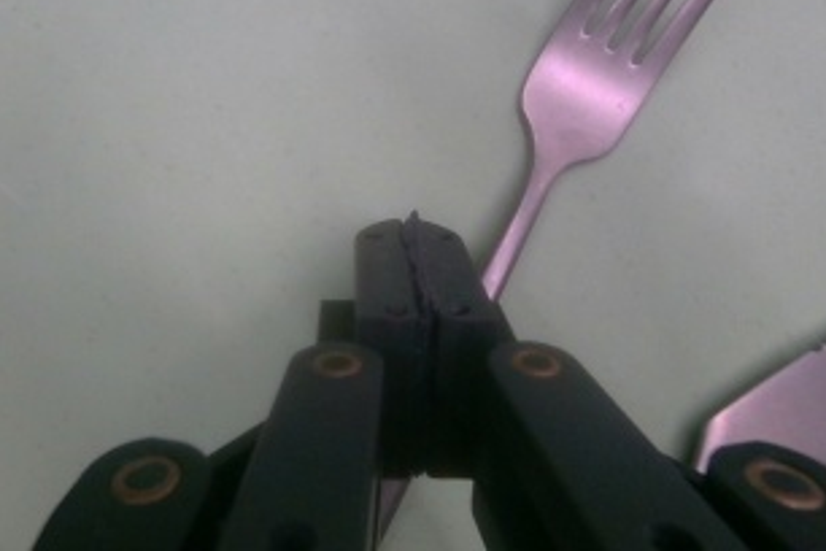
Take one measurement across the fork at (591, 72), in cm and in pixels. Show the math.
Real size: about 2.3 cm
Edges: (550, 44), (639, 104)
Size in the image = sqrt((639 - 550)^2 + (104 - 44)^2) = 107 px
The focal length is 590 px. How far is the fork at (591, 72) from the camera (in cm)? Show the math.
Distance = focal length * real size / size in the image = 590 * 2.3 / 107 = 12.7 cm
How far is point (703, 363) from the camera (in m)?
0.12
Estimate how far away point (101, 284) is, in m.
0.11
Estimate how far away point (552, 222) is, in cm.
12.1
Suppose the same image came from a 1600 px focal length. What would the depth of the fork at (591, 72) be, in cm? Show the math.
Distance = focal length * real size / size in the image = 1600 * 2.3 / 107 = 34.4 cm
